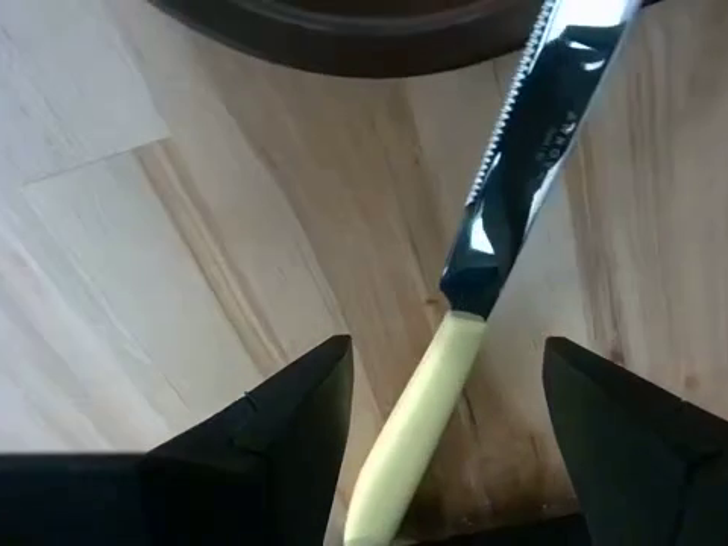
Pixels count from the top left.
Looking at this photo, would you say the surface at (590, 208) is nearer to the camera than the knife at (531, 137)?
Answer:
No
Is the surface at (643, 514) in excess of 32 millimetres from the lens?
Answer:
Yes
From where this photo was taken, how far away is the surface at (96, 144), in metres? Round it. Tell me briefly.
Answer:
The surface at (96, 144) appears at a camera distance of 0.13 metres.
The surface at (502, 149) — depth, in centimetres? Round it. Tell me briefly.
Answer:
The depth of the surface at (502, 149) is 10 centimetres.
